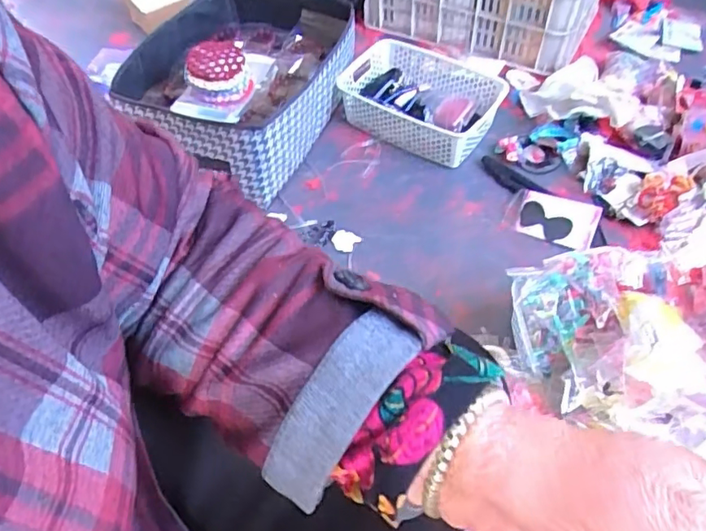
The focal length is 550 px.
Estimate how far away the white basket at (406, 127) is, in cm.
109.3
